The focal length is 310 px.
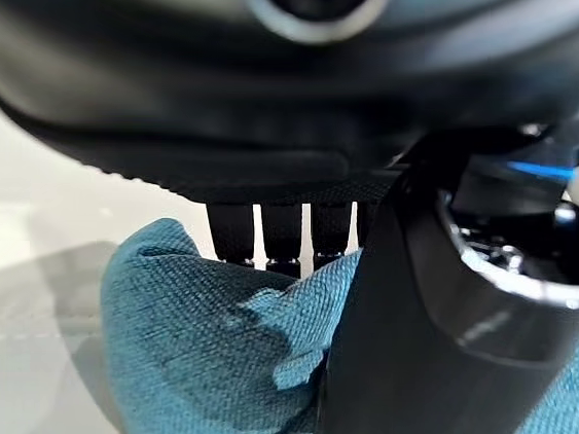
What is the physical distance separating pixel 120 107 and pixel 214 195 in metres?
0.036

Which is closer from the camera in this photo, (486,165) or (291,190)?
(486,165)

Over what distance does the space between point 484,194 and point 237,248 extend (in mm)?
90

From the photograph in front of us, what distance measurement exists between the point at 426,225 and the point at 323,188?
1.23 inches

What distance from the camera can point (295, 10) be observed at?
4.6 centimetres

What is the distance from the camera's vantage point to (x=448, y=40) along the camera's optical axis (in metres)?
0.047

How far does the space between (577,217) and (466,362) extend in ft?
0.120

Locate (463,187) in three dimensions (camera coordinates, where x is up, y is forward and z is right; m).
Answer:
(0.006, 0.061, 0.035)

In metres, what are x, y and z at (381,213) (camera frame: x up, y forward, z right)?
(0.001, 0.072, 0.021)

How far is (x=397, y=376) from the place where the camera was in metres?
0.069

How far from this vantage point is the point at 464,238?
0.197 ft

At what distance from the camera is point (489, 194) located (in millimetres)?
61

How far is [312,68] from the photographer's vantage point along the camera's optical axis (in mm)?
51

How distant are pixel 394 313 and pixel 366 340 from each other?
0.013 meters

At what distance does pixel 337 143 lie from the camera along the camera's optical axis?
64mm

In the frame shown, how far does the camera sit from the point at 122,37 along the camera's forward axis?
49 mm

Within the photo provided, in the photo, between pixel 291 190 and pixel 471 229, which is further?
pixel 291 190

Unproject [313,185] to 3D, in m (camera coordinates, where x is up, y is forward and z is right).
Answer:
(0.008, 0.083, 0.006)

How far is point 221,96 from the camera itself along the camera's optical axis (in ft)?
0.183

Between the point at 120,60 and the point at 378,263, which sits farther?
the point at 378,263

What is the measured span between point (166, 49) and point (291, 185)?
4.4cm
